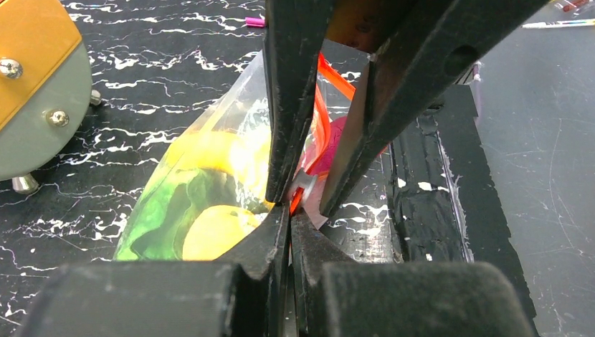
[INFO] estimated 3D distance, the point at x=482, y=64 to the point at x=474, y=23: 51 centimeters
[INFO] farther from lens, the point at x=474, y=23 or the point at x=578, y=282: the point at x=578, y=282
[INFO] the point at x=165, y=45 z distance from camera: 54 centimeters
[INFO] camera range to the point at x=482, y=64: 50 centimeters
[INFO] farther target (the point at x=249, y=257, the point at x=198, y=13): the point at x=198, y=13
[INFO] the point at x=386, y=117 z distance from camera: 10 centimeters
